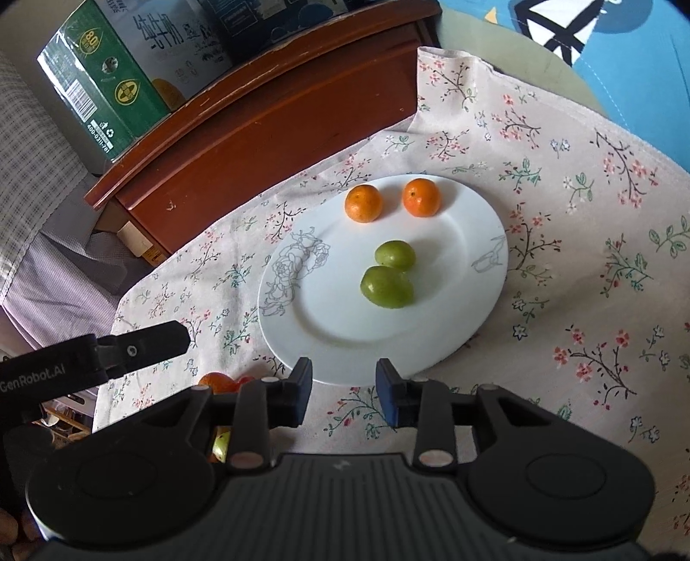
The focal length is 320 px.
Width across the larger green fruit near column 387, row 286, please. 0.037 m
